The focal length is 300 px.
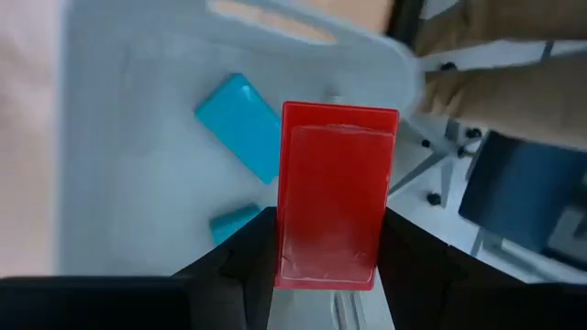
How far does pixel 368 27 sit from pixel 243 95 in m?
0.110

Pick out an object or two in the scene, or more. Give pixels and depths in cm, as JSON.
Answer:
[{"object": "light grey tray", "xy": [109, 137], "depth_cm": 16.7}]

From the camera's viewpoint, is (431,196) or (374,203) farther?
(431,196)

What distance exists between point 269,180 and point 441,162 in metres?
1.251

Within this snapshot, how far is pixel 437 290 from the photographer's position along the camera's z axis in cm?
6.1

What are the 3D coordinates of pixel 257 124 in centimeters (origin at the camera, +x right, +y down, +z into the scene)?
(-2.5, -2.8, 18.8)

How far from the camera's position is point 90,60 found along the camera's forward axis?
15.5 centimetres

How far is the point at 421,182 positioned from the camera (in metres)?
1.397

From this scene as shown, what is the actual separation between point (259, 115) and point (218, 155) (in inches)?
1.48

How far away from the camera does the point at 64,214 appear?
0.168m

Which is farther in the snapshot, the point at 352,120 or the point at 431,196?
the point at 431,196

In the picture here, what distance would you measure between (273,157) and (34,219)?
13.9 cm

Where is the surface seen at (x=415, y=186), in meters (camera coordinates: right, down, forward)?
(0.564, 0.086, 1.394)

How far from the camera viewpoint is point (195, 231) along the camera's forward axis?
7.94 inches

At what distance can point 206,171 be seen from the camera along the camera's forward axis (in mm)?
194

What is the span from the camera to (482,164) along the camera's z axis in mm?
900

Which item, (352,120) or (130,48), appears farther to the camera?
(130,48)

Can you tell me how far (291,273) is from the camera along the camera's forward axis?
3.64 inches
